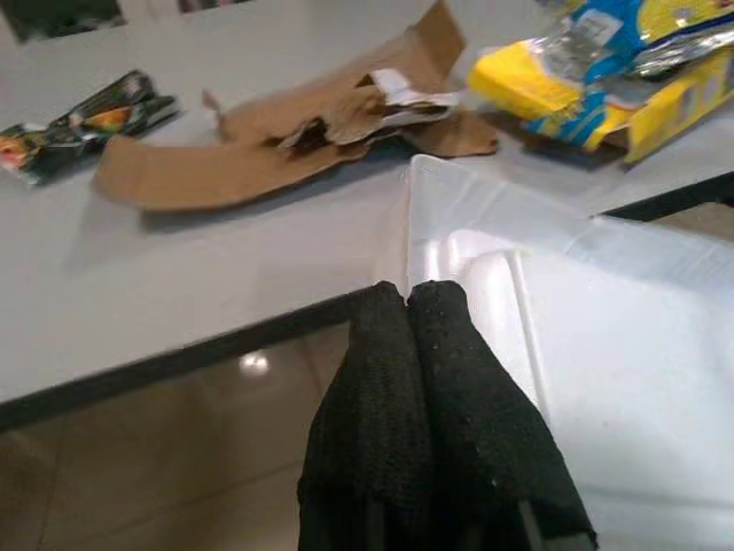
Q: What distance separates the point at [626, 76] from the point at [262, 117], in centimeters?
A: About 22.4 cm, straight-line.
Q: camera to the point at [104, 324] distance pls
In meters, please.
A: 0.200 m.
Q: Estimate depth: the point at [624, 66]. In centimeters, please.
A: Its depth is about 24.0 cm.
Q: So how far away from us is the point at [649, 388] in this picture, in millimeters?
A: Roughly 128 mm from the viewpoint.
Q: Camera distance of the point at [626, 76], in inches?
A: About 9.7 in from the camera.
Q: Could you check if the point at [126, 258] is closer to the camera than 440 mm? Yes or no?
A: Yes.
